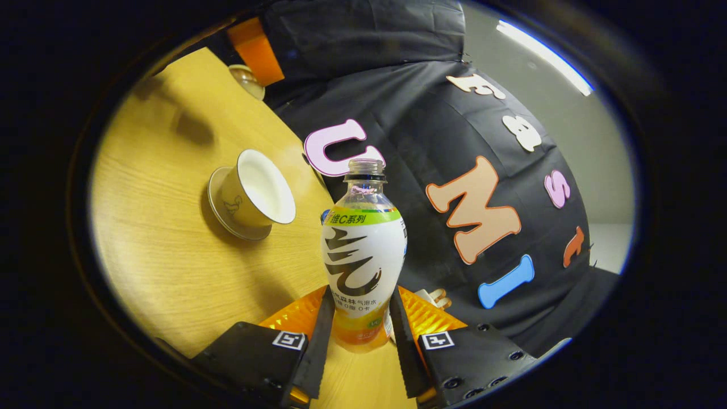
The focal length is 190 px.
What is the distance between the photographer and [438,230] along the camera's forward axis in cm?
63.1

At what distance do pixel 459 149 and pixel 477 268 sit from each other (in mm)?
549

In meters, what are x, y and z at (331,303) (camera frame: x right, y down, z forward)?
(-0.024, 0.076, 0.111)

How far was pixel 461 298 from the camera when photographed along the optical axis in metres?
0.547

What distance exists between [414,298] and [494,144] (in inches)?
33.74

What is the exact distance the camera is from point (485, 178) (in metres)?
0.617

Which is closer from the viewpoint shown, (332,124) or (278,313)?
(278,313)

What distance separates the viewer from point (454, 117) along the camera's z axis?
0.653m

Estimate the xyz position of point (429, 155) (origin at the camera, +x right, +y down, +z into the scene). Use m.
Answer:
(0.262, -0.245, 0.672)

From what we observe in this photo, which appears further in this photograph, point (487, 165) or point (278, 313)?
point (487, 165)

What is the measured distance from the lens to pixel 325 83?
2.170 ft

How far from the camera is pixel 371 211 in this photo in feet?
0.327

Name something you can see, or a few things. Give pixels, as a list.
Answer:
- uncapped water bottle [363,250]

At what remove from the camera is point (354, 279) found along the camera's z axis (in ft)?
0.313

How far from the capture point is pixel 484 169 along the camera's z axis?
2.040 feet

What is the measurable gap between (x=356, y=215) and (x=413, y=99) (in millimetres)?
838

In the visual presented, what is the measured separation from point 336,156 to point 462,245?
25.20 inches
